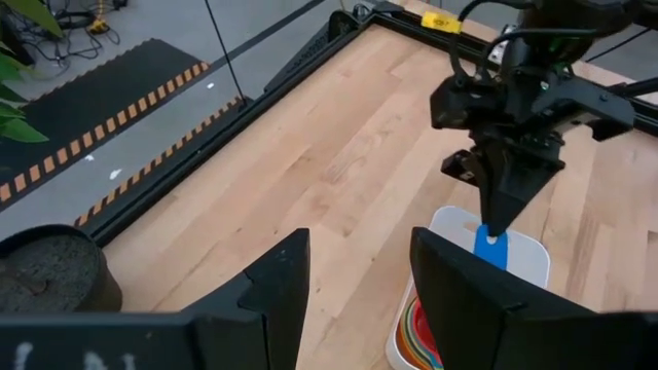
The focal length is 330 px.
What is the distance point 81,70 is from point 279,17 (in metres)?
1.374

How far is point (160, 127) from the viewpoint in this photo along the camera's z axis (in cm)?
181.4

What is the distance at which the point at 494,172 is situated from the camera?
0.297 meters

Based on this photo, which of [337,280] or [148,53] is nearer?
[337,280]

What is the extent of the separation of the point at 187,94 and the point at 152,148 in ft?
1.390

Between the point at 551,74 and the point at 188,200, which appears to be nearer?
the point at 551,74

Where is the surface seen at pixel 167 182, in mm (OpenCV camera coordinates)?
(-240, -8, 483)

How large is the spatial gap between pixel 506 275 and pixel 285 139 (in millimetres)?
520

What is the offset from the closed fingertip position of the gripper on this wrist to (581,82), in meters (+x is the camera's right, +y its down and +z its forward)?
(0.163, -0.092, 0.119)

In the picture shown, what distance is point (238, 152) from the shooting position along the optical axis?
54.3 cm

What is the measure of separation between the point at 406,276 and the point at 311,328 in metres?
0.142

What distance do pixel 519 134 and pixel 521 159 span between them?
2.2cm

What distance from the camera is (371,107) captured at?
24.83 inches

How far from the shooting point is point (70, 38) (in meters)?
2.283

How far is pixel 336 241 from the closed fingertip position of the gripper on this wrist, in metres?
0.361

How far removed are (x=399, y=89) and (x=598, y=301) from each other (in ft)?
1.548

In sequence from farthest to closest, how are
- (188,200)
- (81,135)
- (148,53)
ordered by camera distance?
(148,53), (81,135), (188,200)

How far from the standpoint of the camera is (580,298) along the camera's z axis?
1.451 feet

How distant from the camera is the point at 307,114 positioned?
0.607 meters

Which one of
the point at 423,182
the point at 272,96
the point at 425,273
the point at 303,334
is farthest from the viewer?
the point at 272,96

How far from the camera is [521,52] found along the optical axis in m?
0.303

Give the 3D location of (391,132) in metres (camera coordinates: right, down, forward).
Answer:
(0.106, -0.100, 0.596)

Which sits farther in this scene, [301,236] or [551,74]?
[551,74]

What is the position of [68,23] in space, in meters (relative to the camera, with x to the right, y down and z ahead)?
(-1.843, -1.156, 2.304)

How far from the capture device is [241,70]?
6.959 ft

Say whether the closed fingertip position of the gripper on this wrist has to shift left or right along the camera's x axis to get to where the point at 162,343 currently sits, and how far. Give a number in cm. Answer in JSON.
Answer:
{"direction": "left", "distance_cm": 2.8}

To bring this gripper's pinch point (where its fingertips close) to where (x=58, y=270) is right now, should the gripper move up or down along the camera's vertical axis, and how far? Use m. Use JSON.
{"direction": "down", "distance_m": 0.063}
